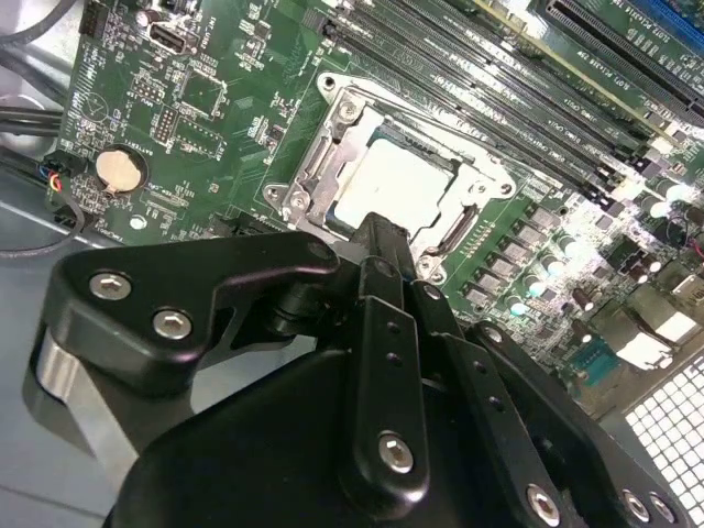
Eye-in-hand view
nearer item, the surface at (288,337) vs the surface at (458,90):
surface at (288,337)
far object the surface at (354,154) vs the surface at (437,393):
surface at (354,154)
more remote of the surface at (473,447) and the surface at (670,488):
surface at (670,488)
the surface at (694,298) z-depth (cm):
22
